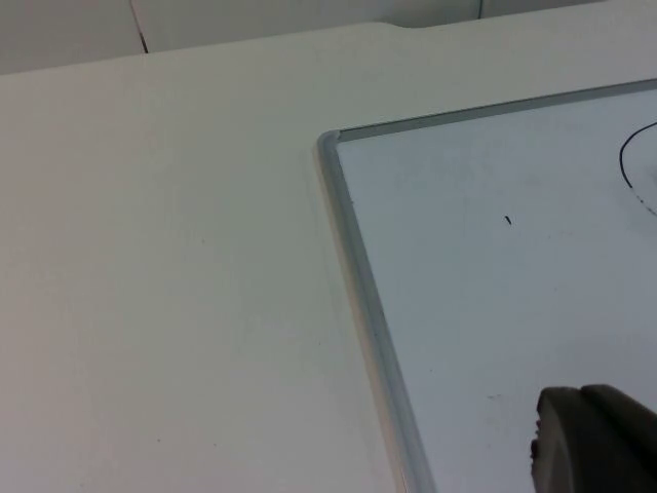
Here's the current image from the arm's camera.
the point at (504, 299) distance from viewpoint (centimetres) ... 47.4
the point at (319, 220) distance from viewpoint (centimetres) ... 53.9
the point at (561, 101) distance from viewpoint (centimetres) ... 62.7
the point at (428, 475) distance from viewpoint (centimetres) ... 39.2
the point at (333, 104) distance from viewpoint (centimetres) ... 64.7
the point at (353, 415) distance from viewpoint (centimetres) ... 42.0
